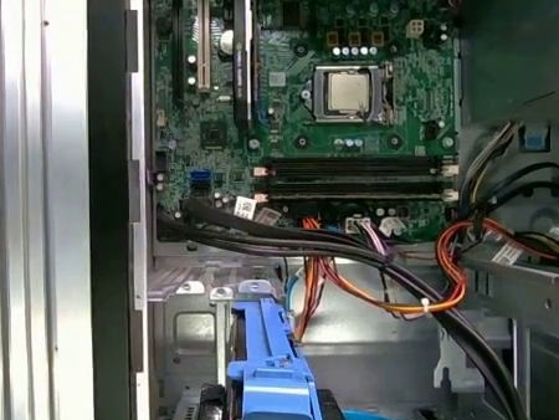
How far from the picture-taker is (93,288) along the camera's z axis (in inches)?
9.27

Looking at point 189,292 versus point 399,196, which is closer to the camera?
point 189,292

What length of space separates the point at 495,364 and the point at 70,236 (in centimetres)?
33.0

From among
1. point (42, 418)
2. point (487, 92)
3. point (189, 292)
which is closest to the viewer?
point (189, 292)

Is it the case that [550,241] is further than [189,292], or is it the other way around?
[550,241]

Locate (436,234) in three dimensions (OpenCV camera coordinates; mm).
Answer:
(127, 20, 410)

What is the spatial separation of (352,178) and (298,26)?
0.427 ft

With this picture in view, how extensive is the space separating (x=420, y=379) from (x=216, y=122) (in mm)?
276

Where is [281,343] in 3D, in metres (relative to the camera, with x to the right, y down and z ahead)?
(0.000, 0.048, 0.176)

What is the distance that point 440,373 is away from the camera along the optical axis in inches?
14.41

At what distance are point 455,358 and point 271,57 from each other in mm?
270

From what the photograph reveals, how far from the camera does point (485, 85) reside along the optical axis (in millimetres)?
382

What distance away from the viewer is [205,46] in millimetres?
384

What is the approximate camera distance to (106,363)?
23.6 centimetres

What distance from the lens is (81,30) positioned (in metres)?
0.41

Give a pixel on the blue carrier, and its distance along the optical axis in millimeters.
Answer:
[270,388], 129 millimeters

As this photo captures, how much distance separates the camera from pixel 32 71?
0.40 metres

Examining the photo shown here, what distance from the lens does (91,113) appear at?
23.6 cm
